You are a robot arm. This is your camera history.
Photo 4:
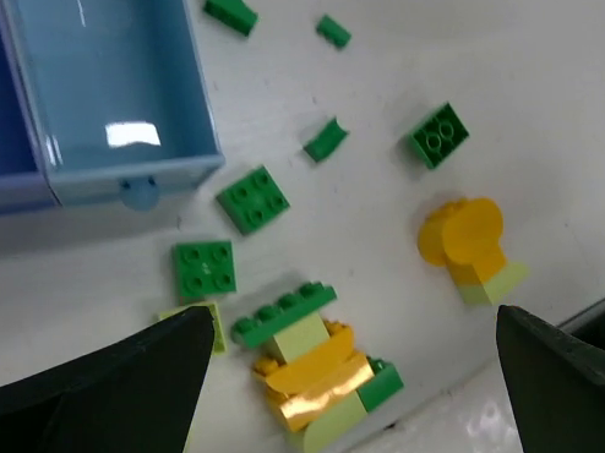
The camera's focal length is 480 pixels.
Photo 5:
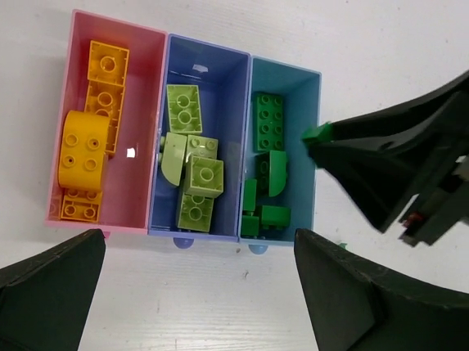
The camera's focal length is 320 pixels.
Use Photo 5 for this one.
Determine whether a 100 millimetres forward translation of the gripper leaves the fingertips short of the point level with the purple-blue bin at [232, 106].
yep
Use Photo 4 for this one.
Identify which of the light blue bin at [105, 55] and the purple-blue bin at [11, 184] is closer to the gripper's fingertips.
the purple-blue bin
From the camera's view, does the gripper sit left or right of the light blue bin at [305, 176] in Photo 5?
left
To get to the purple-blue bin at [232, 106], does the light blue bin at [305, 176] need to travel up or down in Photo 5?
up
